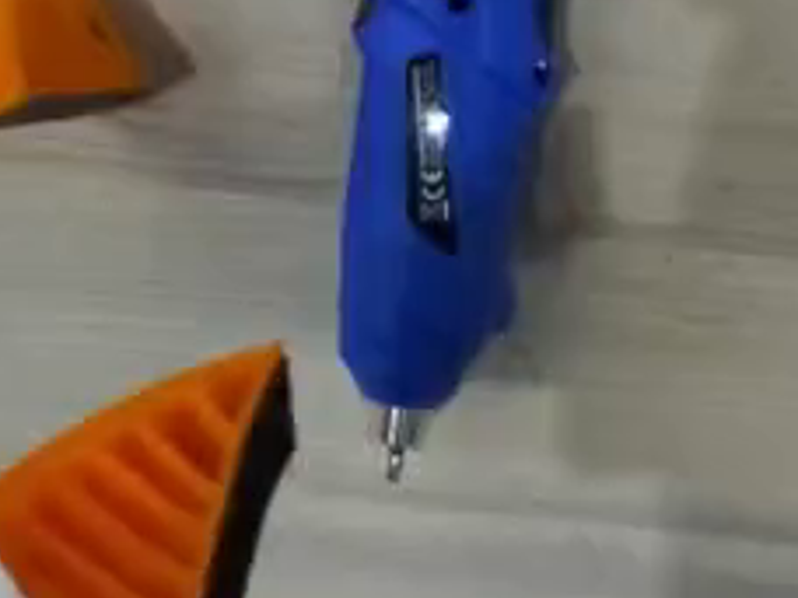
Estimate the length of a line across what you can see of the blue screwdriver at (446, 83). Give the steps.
Actual size ≈ 5.1 cm
Edge pixels: (358, 75), (553, 93)
Size in the image = √((553 - 358)² + (93 - 75)²) = 196 px
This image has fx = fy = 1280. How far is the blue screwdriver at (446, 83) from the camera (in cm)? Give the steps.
Distance from the camera = focal length × actual size / size in the image = 1280 × 5.1 / 196 = 33.3 cm
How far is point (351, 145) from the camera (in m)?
0.37
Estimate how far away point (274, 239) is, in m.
0.38
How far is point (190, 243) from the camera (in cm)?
37.8
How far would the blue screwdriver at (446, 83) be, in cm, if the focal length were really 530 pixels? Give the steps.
Distance from the camera = focal length × actual size / size in the image = 530 × 5.1 / 196 = 13.8 cm
